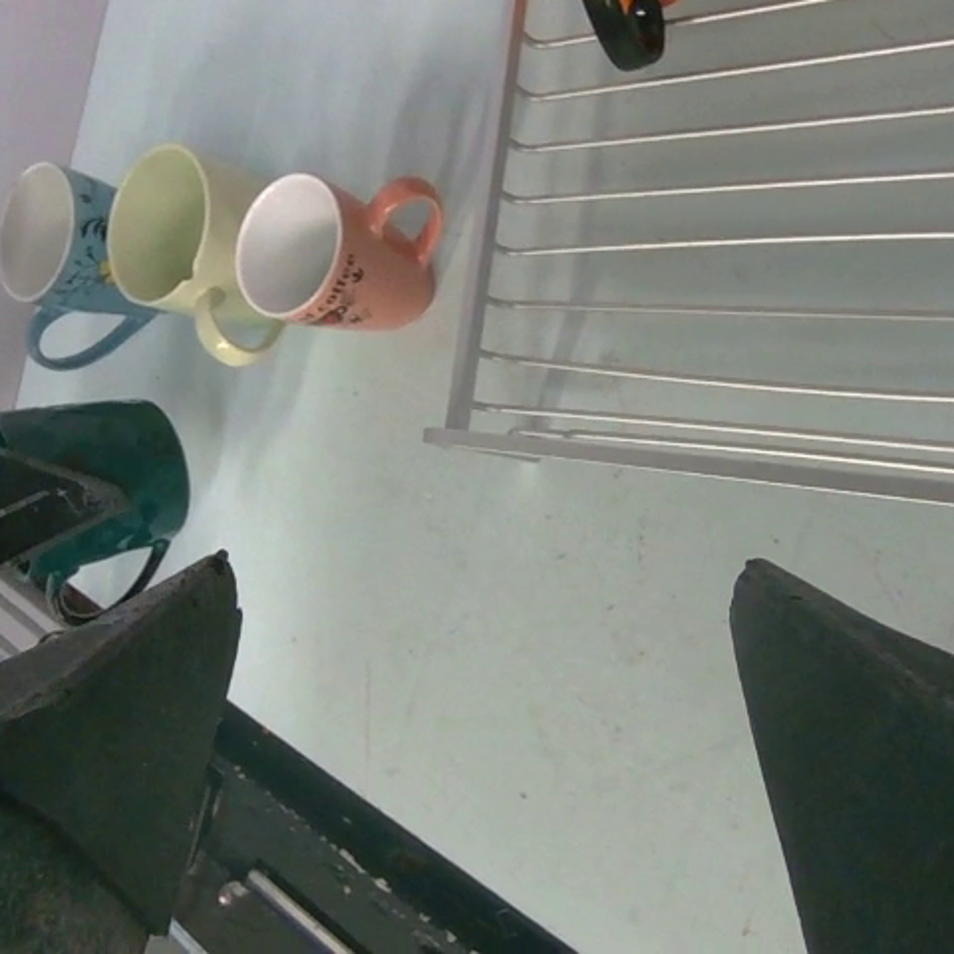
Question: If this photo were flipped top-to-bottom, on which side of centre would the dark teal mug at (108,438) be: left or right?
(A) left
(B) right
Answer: A

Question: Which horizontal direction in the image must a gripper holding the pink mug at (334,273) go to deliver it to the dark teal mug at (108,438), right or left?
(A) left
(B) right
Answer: A

